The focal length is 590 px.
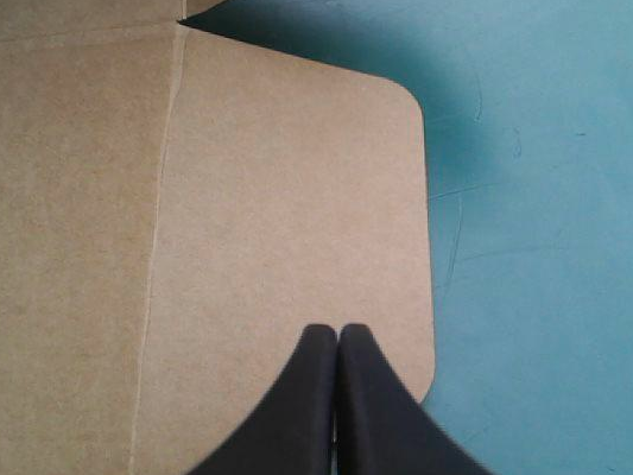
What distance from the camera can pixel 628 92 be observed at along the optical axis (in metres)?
0.241

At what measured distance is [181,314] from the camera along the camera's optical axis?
22.1 centimetres

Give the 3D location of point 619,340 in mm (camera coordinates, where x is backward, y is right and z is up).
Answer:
(-207, 106, -36)

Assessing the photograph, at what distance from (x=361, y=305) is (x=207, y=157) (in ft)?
0.286

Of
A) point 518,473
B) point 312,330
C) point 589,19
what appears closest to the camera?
point 312,330

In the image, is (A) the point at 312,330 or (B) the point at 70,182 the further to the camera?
(B) the point at 70,182

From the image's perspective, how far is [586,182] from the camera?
0.751 ft

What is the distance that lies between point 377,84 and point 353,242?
7.3 cm

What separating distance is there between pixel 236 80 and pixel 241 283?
0.090 m

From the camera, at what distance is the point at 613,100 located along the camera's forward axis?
0.240 m

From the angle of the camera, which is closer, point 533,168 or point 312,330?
point 312,330

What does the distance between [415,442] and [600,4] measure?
0.821 feet

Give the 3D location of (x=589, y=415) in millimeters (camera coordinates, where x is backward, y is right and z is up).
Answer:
(-200, 92, -60)

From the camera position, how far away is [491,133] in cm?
24.0

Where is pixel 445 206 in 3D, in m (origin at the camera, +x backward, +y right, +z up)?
(-0.231, 0.051, 0.012)

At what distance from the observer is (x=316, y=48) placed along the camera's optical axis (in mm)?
264

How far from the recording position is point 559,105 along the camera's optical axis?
0.794 feet

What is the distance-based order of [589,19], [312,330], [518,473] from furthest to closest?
[589,19] → [518,473] → [312,330]

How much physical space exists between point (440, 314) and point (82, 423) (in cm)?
13.2

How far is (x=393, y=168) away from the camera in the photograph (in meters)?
0.235

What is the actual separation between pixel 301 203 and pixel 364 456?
162 mm

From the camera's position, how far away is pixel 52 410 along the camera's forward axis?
0.701ft

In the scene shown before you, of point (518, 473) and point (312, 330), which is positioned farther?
point (518, 473)
